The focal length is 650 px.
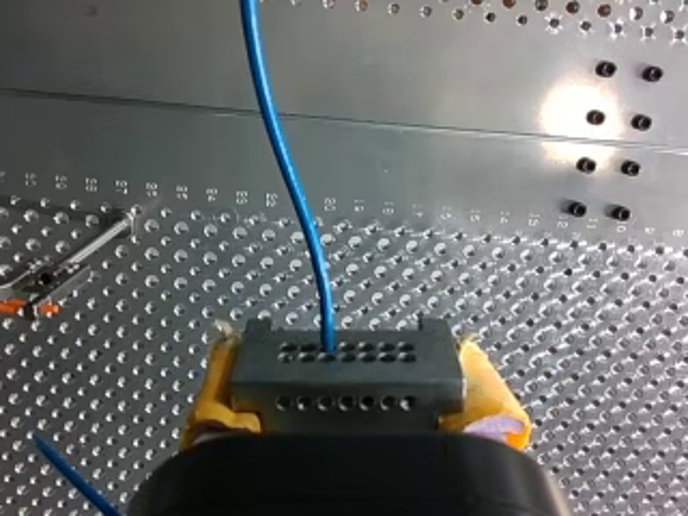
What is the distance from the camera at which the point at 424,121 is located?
1.396 feet

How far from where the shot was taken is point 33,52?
0.41 m

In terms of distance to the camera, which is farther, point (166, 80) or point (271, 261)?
point (271, 261)

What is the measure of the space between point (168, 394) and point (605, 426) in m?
0.33

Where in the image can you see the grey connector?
(347, 360)

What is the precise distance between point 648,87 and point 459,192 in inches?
5.32

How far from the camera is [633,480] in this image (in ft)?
1.67

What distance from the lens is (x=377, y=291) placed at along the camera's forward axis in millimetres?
459

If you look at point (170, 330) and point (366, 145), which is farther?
point (170, 330)

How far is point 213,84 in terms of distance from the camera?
16.37 inches

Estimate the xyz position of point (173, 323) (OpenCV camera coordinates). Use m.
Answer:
(-0.123, 0.047, 0.462)

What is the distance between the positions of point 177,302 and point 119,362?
0.07 meters

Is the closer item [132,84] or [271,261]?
[132,84]

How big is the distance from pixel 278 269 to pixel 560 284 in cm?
19.9

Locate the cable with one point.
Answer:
(293,183)

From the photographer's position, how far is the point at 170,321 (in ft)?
1.52

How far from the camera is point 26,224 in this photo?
1.440 feet

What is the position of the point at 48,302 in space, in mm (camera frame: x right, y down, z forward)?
(-134, 20, 293)

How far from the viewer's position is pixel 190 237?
0.44 m
